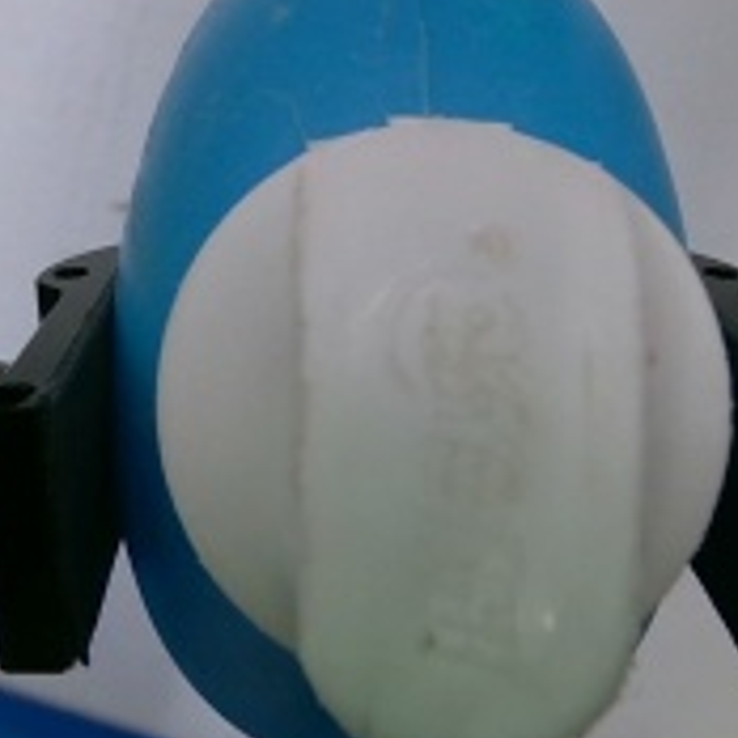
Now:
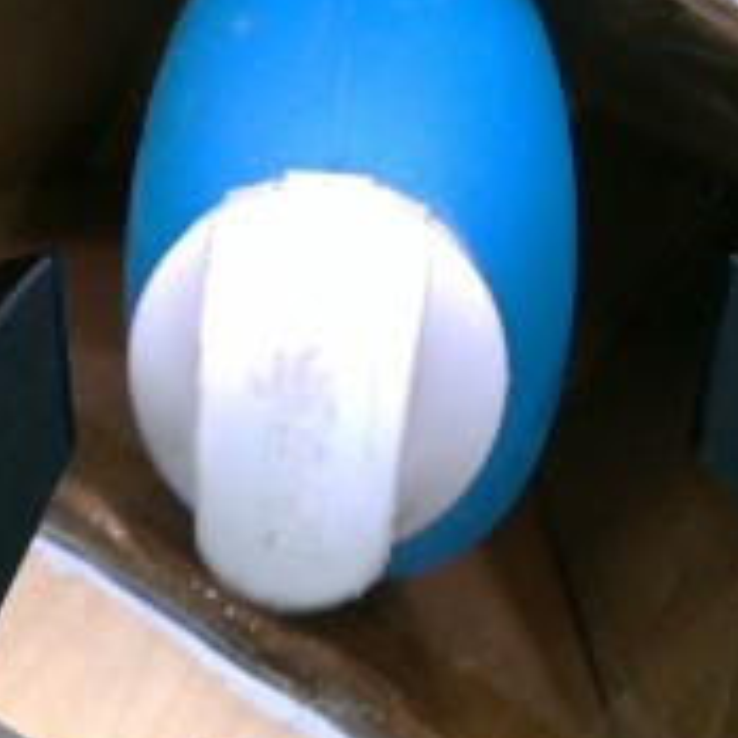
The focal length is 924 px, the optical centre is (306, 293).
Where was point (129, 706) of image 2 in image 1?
out of view
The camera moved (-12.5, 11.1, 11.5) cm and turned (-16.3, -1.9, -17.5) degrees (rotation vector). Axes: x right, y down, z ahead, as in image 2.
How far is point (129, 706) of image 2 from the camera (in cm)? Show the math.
Match in image 1: out of view, so can't triangulate
Depth: about 33.0 cm
